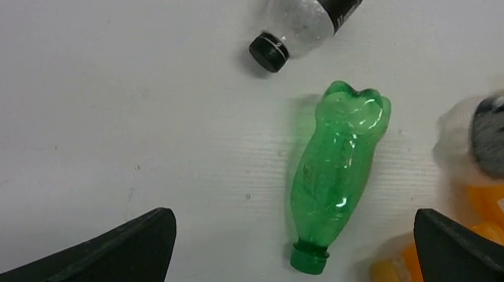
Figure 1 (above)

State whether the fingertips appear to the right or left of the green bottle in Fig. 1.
left
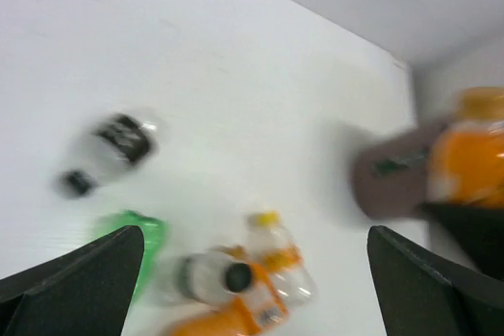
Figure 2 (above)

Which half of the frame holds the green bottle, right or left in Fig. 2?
left
